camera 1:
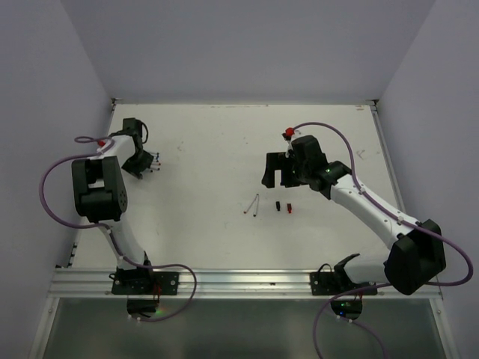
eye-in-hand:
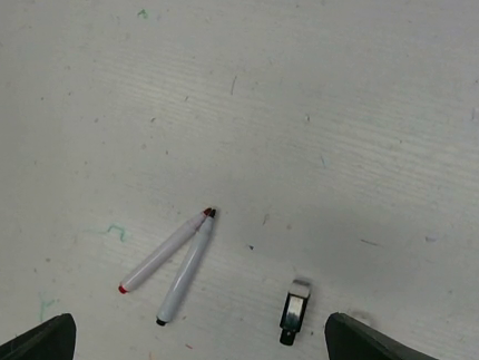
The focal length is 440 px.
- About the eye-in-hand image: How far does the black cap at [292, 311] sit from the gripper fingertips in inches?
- 5.2 inches
